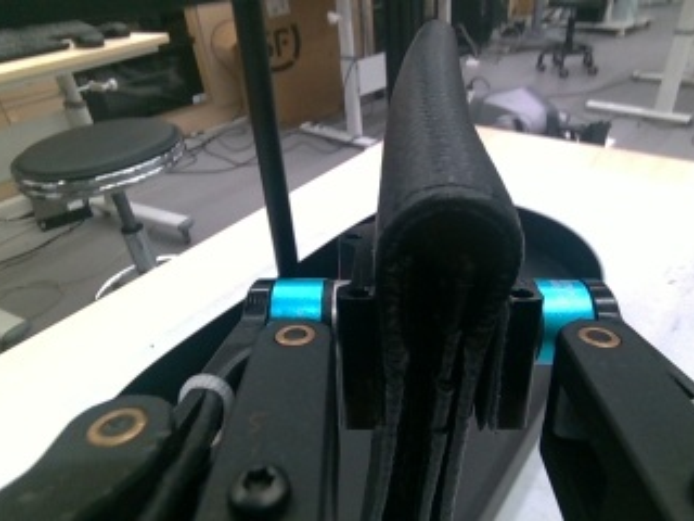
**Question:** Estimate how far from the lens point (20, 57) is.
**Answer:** 118.7 cm

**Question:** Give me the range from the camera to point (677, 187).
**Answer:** 37.0 cm

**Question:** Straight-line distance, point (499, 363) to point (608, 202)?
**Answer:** 34.0 cm

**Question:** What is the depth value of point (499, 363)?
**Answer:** 7.9 cm

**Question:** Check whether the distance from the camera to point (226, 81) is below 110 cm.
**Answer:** No

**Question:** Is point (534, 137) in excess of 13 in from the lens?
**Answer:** Yes

